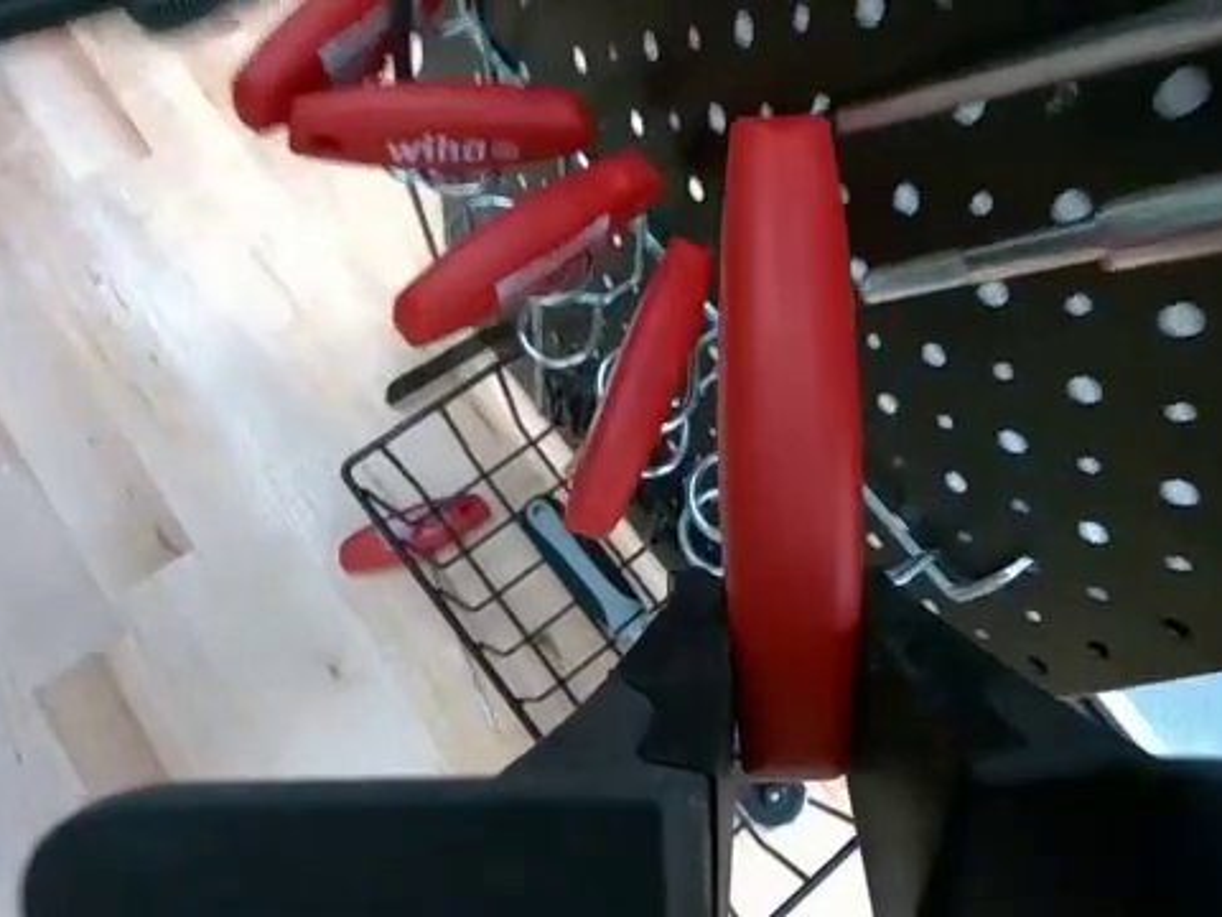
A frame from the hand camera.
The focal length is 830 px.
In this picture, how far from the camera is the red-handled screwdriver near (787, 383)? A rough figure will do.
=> about 9 cm
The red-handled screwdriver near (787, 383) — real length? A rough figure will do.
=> about 8 cm
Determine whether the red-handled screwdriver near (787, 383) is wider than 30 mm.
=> no
